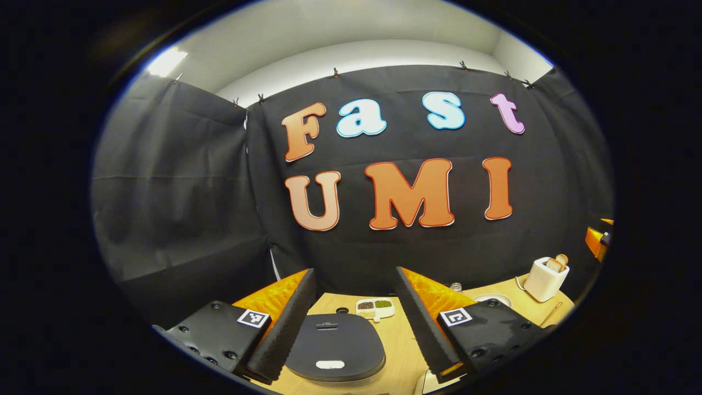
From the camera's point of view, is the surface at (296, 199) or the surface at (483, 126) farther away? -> The surface at (296, 199) sits farther back.
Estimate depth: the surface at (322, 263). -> Its depth is about 34.2 inches.
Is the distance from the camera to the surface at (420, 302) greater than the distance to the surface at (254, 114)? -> no
